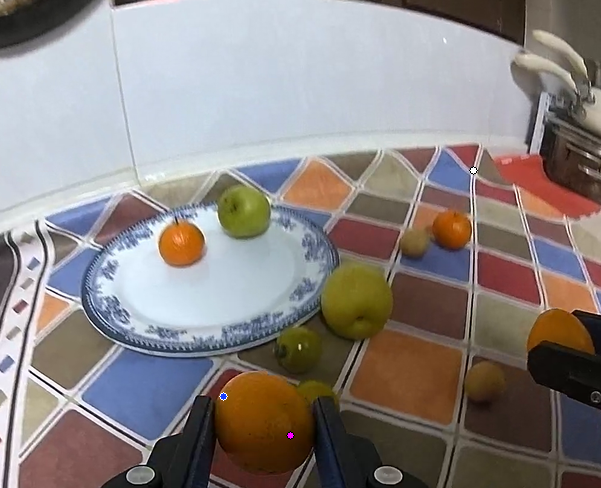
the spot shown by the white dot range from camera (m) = 0.545
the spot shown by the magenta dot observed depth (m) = 0.097
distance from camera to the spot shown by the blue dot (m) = 0.106
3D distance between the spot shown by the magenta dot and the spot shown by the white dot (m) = 0.559
